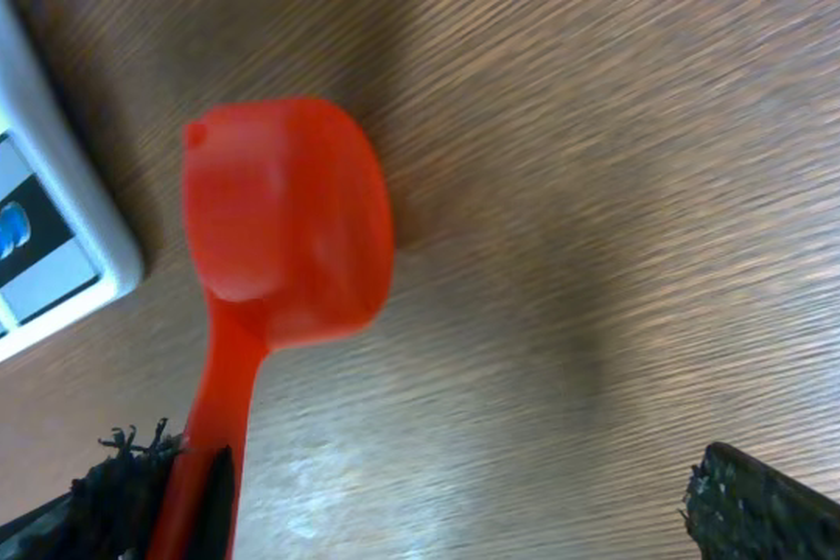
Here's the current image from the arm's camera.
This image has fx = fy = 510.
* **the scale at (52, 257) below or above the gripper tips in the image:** above
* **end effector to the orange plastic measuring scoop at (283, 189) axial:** 2.9 cm
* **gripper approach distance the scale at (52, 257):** 9.7 cm
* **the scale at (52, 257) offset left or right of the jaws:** left: 14.9 cm
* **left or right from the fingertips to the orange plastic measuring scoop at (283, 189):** left
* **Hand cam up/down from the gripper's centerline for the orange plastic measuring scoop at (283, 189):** up
